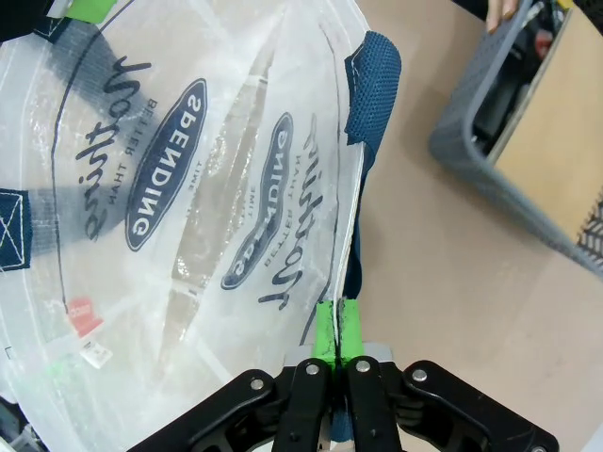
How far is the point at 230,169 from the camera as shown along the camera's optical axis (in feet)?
0.906

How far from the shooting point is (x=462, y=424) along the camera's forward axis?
2.93 inches

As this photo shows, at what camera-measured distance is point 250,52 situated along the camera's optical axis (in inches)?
10.06

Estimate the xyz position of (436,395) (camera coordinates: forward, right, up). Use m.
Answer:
(0.082, 0.037, -0.045)

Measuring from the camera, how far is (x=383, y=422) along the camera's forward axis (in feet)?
0.243

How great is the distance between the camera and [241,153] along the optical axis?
0.898 feet

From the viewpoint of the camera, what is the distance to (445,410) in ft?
0.259

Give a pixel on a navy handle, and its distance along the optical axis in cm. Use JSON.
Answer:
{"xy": [369, 84], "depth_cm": 11.2}

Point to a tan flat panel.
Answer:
(556, 160)

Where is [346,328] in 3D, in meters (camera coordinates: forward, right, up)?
(0.124, 0.017, -0.036)

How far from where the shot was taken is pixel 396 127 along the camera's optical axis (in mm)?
348

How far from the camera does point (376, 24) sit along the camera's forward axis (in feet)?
1.142
